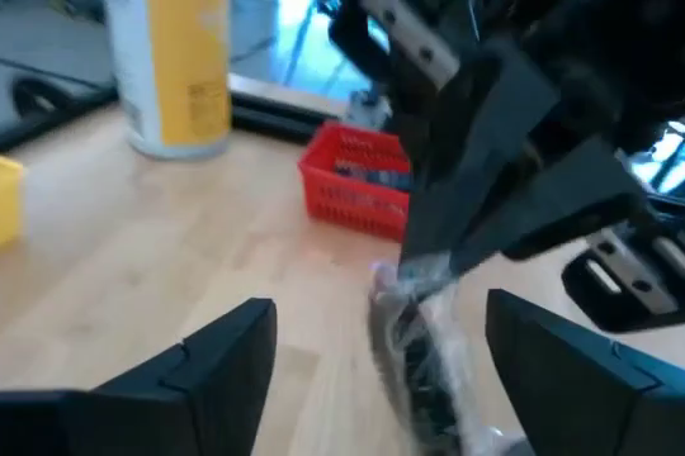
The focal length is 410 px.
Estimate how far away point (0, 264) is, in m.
0.291
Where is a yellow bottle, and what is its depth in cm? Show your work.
Position in the image: (173, 76)
Opposite edges: (117, 80), (227, 78)
Apparent size = √((227 - 117)² + (80 - 78)²) = 110 px
True size ≈ 10.4 cm
Distance = focal length · true size / apparent size = 410 · 10.4 / 110 = 38.8 cm
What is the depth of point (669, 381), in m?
0.060
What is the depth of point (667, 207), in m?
0.471
